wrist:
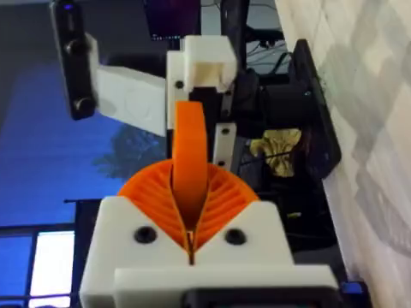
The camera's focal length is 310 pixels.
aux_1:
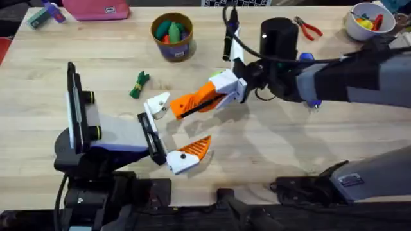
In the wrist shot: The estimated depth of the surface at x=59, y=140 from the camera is 248.7 cm.
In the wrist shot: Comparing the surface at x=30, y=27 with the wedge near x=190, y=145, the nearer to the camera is the wedge near x=190, y=145.
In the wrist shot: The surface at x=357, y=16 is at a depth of 32.6 cm.
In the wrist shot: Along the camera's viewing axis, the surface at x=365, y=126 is 32.5 cm out.
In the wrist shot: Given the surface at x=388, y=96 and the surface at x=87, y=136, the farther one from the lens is the surface at x=87, y=136.
